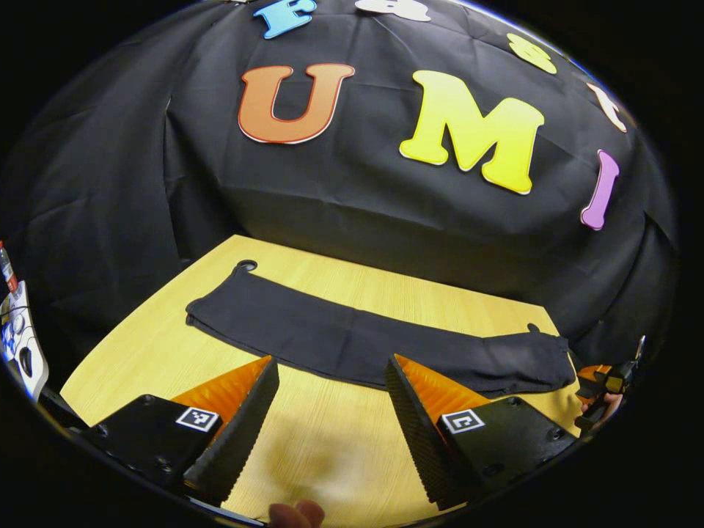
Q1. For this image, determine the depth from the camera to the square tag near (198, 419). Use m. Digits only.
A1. 0.054

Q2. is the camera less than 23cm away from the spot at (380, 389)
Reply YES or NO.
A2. NO

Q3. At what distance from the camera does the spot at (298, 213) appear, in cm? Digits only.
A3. 56.5

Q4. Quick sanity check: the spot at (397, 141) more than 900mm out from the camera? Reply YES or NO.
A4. NO

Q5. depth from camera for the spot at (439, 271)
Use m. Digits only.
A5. 0.602

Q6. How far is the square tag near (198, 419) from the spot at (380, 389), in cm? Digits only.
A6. 33.8

